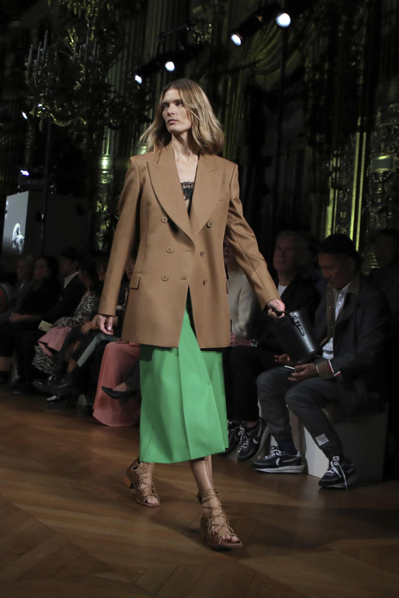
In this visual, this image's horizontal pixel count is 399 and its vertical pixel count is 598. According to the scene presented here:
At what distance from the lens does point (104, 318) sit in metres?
2.49

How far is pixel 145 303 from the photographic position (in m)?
2.39

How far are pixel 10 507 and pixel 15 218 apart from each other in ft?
25.2

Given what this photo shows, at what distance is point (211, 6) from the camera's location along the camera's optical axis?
8039 mm

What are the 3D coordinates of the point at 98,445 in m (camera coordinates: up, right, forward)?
(-0.81, -0.56, 3.92)

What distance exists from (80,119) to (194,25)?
5.63 ft

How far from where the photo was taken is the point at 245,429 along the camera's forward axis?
155 inches

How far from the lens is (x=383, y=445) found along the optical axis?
361 centimetres

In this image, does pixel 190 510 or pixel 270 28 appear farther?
pixel 270 28

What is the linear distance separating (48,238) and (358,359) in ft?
21.6

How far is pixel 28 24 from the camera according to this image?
46.5 ft

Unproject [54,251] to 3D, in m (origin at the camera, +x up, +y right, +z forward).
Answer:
(0.64, -1.94, 9.42)

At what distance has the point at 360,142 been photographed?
6105 mm

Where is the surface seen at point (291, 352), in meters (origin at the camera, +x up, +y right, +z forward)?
(-0.22, 0.38, 2.95)

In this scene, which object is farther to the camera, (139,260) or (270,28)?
(270,28)

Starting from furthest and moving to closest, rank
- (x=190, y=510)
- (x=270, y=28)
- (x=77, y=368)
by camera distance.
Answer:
(x=270, y=28) > (x=77, y=368) > (x=190, y=510)

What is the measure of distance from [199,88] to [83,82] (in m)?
5.40

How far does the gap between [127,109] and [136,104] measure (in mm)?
156

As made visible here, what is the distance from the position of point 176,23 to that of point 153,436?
24.9 ft

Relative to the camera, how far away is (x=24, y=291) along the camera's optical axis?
6723 mm

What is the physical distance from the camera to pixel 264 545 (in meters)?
2.33

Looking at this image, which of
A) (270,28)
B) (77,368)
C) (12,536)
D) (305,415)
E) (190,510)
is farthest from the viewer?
(270,28)

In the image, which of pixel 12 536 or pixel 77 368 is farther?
pixel 77 368
